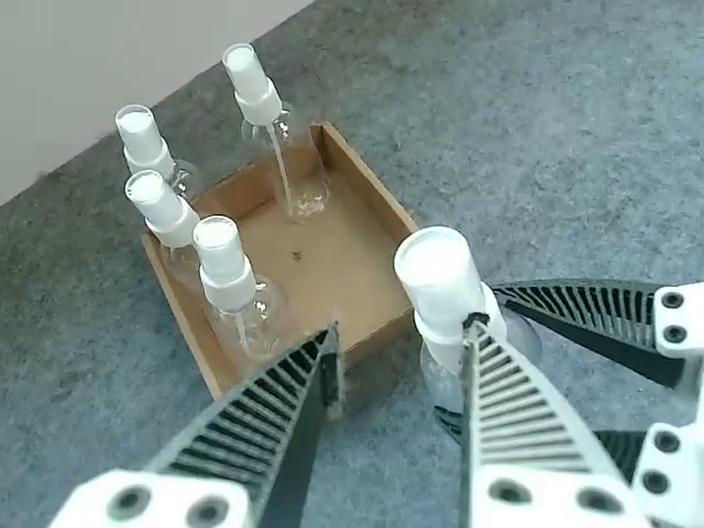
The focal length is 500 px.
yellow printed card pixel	not visible
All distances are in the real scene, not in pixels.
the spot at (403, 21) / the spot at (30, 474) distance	45.5 centimeters
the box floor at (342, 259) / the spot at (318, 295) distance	3.1 centimeters
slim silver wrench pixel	not in frame
